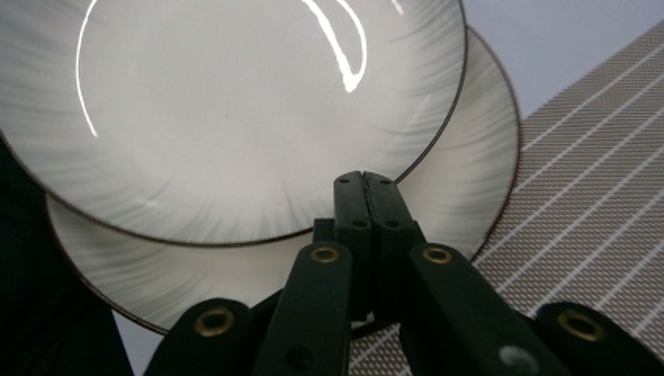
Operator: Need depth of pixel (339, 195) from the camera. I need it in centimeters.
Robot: 9.4 centimeters.
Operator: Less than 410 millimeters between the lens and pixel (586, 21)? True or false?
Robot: True.
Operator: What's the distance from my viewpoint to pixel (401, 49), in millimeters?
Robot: 165 millimeters.
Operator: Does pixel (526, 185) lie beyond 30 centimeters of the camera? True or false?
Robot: False.
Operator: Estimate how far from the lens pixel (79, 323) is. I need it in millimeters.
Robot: 209 millimeters.
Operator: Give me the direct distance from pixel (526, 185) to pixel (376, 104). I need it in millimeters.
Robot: 79 millimeters.
